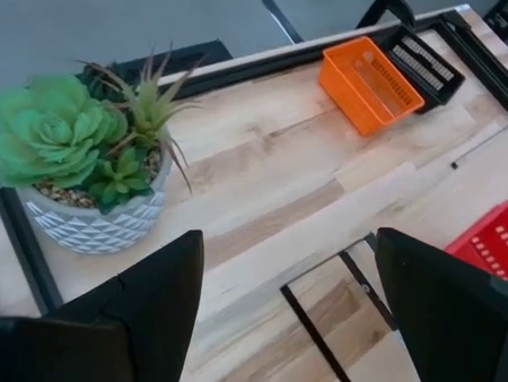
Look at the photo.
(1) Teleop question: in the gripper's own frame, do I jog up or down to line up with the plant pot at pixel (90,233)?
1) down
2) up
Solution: 1
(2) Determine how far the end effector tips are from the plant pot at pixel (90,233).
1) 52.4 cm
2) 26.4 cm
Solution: 2
